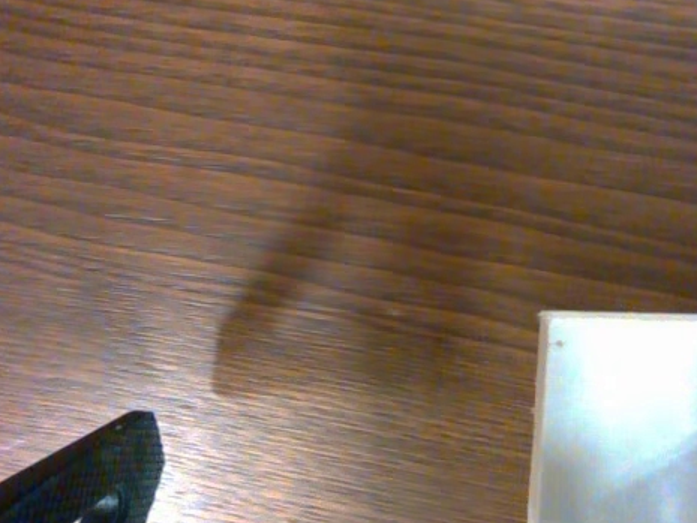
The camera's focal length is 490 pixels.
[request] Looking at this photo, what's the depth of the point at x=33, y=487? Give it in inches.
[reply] 2.7
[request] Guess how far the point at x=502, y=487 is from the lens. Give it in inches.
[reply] 4.1
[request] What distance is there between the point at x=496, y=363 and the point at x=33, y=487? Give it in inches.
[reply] 3.1
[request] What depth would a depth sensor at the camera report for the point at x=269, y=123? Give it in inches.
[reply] 3.9
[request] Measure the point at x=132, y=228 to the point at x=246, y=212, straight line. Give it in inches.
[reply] 1.0
